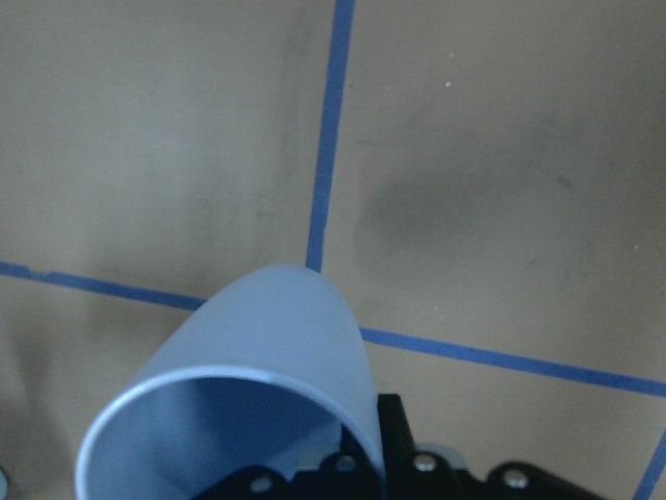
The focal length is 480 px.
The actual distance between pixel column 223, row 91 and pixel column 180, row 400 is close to 17.0 cm.
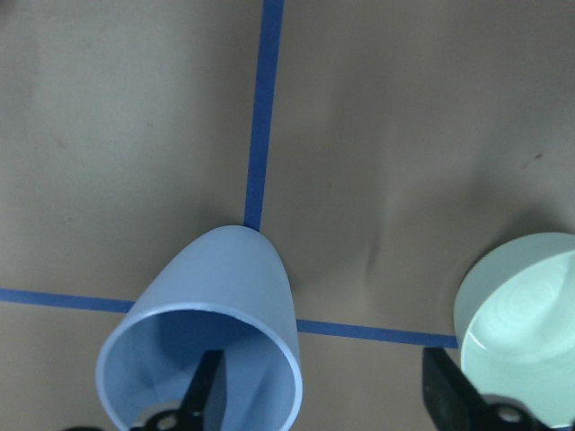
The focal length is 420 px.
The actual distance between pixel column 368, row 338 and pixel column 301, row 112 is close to 15.3 cm.
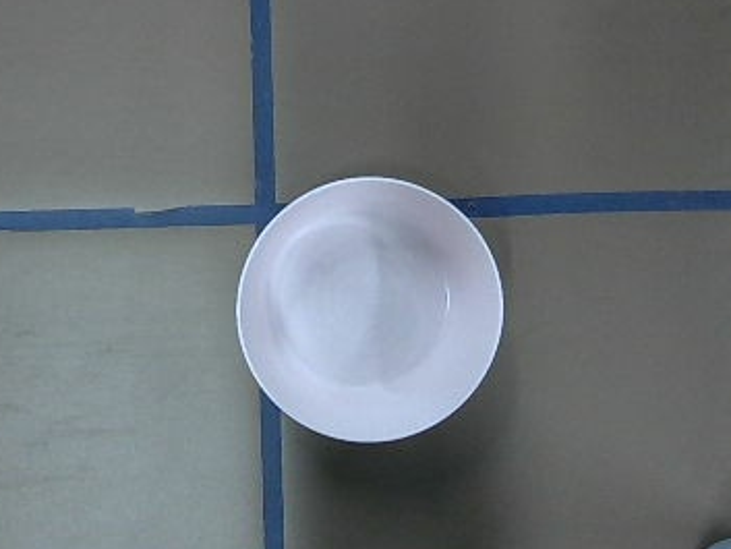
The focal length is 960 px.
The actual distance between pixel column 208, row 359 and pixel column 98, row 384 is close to 5.5 cm.
